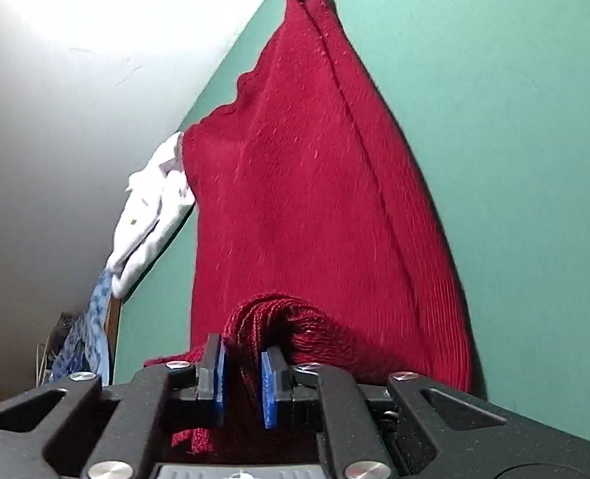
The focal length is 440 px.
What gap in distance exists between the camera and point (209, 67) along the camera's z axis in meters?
0.65

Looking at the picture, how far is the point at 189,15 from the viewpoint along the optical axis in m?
0.57

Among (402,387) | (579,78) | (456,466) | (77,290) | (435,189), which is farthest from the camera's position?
(77,290)

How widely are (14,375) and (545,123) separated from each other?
1.72m

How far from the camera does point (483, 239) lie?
0.21 meters

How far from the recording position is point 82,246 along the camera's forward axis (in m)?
0.90

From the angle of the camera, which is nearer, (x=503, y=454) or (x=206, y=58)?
(x=503, y=454)

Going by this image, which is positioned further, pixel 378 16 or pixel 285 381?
pixel 378 16

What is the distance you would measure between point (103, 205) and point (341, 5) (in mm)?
630

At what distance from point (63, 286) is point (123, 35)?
679mm

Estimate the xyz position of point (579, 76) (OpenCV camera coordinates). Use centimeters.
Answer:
(15.0, -8.4, 18.1)

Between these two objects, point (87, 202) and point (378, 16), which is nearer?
point (378, 16)

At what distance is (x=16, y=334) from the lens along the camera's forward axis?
1.12 m

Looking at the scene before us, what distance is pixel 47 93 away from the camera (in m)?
0.61

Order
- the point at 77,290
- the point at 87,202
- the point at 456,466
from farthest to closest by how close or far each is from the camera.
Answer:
the point at 77,290 → the point at 87,202 → the point at 456,466

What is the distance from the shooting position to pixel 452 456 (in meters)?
0.06

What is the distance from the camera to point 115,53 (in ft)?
1.93

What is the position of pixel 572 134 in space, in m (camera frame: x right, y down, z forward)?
(0.139, -0.052, 0.182)

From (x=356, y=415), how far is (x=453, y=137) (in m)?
0.21

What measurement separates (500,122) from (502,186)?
38 mm

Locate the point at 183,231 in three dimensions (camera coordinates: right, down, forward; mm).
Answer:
(-133, -10, 511)

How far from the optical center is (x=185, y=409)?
0.292 ft

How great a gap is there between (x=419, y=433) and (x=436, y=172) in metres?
0.20
